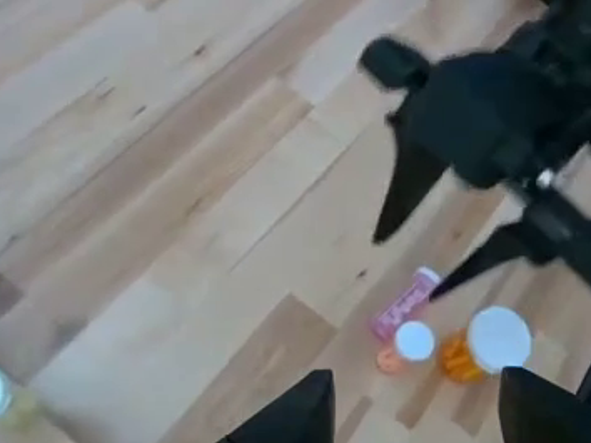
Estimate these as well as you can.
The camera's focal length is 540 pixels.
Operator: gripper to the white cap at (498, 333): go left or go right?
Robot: right
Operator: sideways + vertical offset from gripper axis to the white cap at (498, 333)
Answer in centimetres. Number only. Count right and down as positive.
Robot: 7.7, 9.1
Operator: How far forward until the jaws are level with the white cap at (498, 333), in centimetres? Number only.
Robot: 23.9
